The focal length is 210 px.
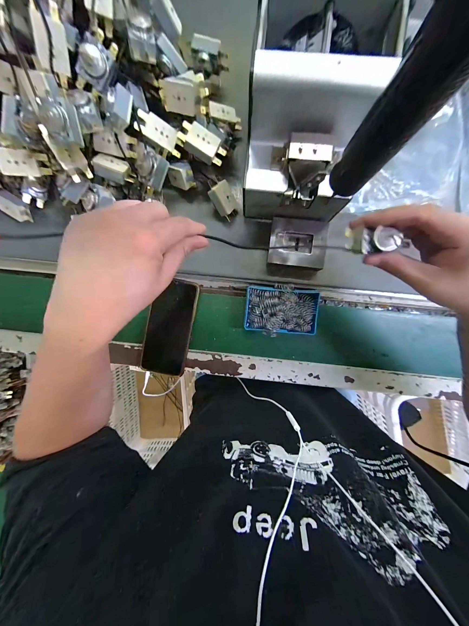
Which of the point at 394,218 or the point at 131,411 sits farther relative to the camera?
the point at 131,411

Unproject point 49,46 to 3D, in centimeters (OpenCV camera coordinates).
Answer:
(-19.0, -27.4, 21.8)

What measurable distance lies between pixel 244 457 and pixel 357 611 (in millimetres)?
130

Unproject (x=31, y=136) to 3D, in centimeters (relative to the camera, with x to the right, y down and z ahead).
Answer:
(-23.2, -20.2, 24.3)

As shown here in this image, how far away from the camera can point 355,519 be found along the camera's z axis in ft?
0.636

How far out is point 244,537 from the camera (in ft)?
0.575

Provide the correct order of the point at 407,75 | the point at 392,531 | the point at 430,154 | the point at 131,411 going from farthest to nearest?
the point at 131,411 → the point at 430,154 → the point at 392,531 → the point at 407,75

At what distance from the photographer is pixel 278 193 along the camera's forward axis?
0.822 ft

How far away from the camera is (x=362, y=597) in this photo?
0.150 m

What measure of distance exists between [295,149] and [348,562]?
36.6 cm

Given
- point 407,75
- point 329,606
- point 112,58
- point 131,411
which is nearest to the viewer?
point 407,75

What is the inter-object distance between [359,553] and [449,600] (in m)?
0.052

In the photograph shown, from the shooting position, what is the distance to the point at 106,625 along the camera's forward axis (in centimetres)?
14.1

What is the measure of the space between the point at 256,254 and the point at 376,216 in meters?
0.175

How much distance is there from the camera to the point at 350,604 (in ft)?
0.485

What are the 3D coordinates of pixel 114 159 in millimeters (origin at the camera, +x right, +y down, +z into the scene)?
(-156, -200, 278)

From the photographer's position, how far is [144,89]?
283mm

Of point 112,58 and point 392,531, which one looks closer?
point 392,531

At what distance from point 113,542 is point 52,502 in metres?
0.065

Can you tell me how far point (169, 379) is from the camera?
3.513ft

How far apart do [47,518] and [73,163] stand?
0.359 meters

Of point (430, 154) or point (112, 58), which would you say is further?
point (430, 154)

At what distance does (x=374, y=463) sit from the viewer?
9.84 inches
